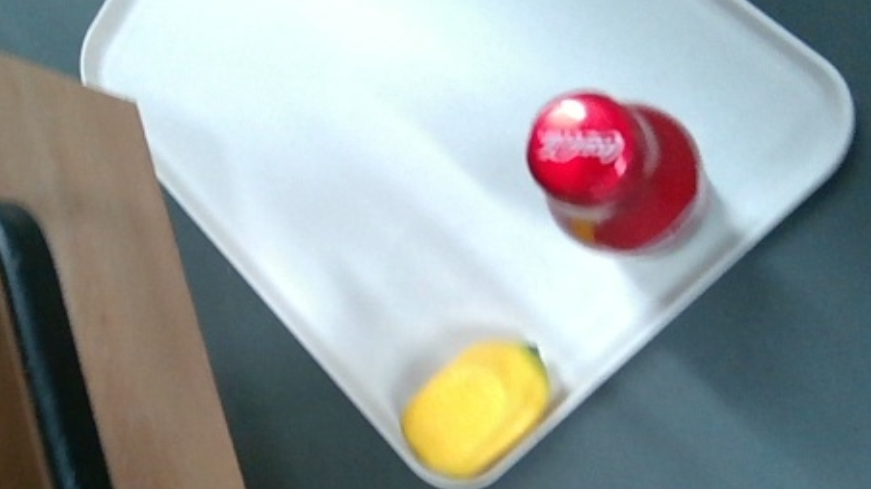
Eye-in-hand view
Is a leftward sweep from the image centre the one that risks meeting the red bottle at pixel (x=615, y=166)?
no
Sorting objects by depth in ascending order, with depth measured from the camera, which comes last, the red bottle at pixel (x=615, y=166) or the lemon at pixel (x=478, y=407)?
the lemon
